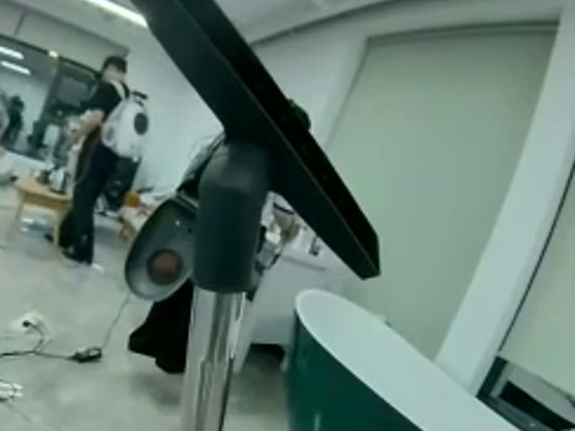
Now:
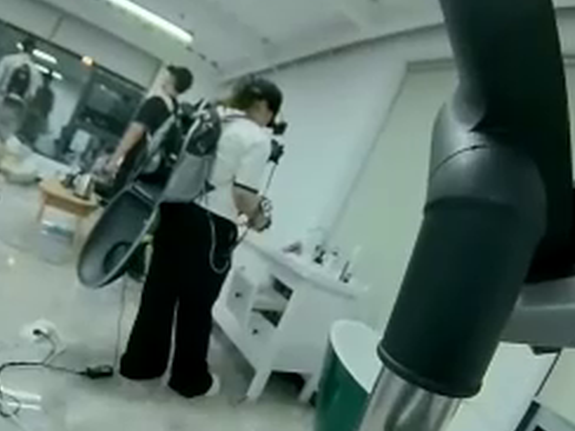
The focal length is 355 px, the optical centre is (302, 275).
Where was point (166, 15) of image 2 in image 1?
[127, 4]
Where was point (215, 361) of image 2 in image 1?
[196, 339]
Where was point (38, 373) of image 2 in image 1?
[30, 360]
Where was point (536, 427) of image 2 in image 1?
[505, 382]
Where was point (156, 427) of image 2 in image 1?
[144, 402]
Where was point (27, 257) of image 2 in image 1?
[10, 255]
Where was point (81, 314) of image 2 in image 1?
[65, 304]
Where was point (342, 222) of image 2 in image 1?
hidden
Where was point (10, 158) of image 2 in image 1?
out of view
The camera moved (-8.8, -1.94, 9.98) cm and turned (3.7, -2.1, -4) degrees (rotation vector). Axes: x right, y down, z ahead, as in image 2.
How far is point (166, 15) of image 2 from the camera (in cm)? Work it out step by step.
Same point in image 1: (127, 4)
Lens distortion: too large to triangulate
Estimated depth ≈ 347.8 cm
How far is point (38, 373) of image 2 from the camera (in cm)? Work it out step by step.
Same point in image 1: (30, 360)
Lens distortion: too large to triangulate
Estimated depth ≈ 120.4 cm
